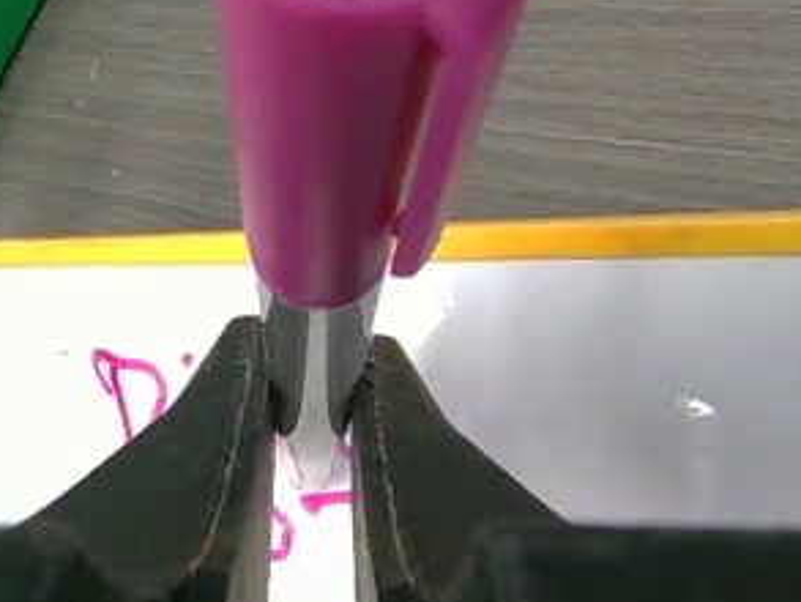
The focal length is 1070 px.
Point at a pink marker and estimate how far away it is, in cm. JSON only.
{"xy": [337, 36], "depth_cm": 5.4}
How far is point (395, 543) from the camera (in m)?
0.076
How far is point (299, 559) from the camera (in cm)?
21.0
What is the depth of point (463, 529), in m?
0.080
